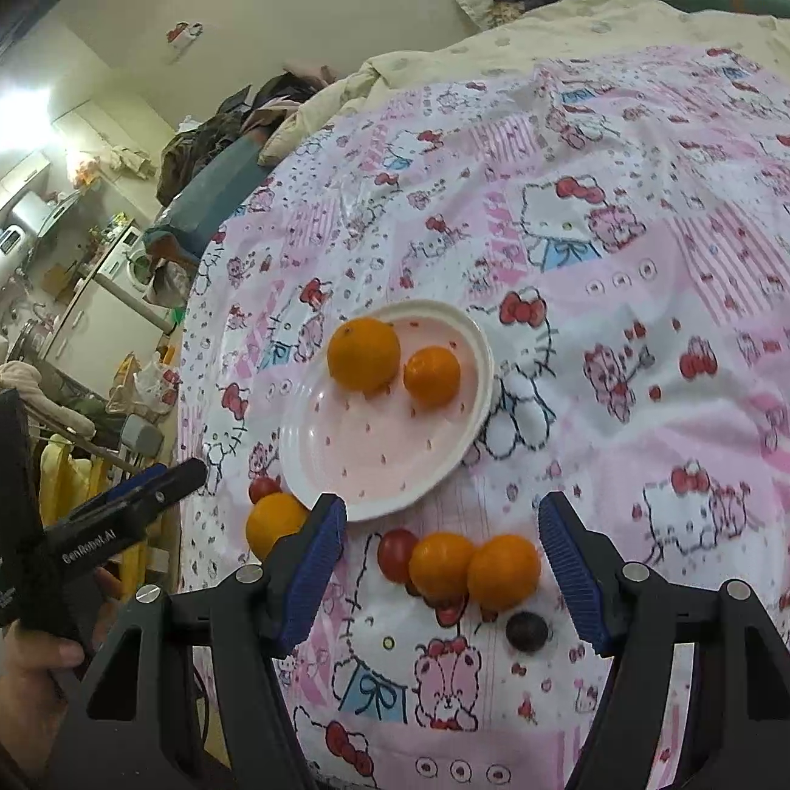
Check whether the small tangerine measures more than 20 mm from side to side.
Yep
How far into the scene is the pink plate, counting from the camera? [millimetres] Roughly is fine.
Roughly 285 mm
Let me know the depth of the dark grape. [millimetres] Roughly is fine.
Roughly 172 mm
